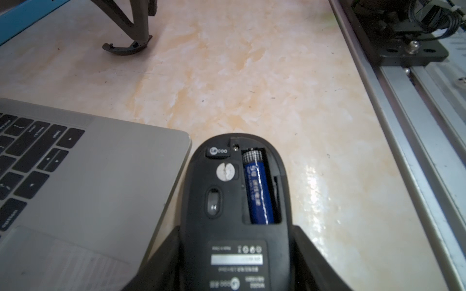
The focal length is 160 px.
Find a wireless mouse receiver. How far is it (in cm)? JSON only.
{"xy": [219, 152], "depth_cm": 9.5}
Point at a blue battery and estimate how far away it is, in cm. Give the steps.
Location: (257, 192)
Opposite edges: (246, 189), (267, 185)
Apparent size = sqrt((267 - 246)^2 + (189 - 185)^2) = 21 px
Physical size: about 1.1 cm
Distance from the camera = focal length * physical size / apparent size = 160 * 1.1 / 21 = 8.4 cm
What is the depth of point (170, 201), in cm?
11.0
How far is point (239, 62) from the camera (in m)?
0.19
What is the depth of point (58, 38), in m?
0.23
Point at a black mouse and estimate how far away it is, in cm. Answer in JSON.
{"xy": [234, 192], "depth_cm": 8.4}
